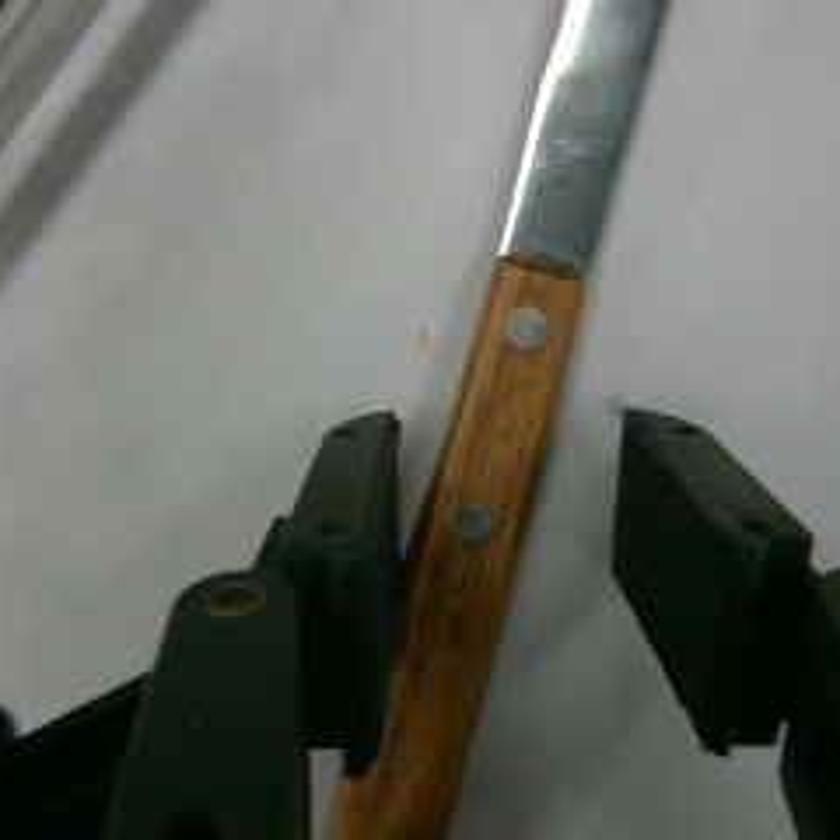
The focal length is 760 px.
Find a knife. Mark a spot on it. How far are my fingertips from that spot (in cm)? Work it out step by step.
Where the fingertips would meet: at (512, 471), depth ≈ 11.4 cm
Knife: at (393, 803), depth ≈ 8.9 cm
Forward = object depth − fingertip depth = 8.9 − 11.4 = -2.5 cm
Right of the fingertips ≈ -1.6 cm
Down from the fingertips ≈ 3.8 cm
Total distance = √(forward² + right² + down²) = √((-2.5)² + (-1.6)² + 3.8²) = 4.8 cm
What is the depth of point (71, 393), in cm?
11.4
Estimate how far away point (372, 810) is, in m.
0.089
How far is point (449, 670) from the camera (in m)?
0.089
